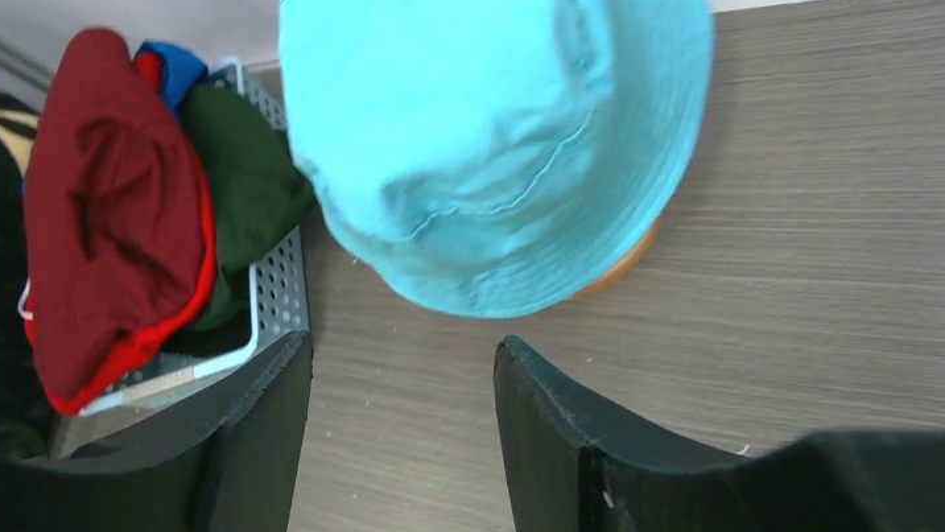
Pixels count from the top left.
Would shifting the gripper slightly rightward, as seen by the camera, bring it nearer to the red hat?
No
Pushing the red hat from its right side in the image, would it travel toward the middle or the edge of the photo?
The edge
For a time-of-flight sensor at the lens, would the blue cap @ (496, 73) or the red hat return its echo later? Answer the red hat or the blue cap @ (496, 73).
The red hat
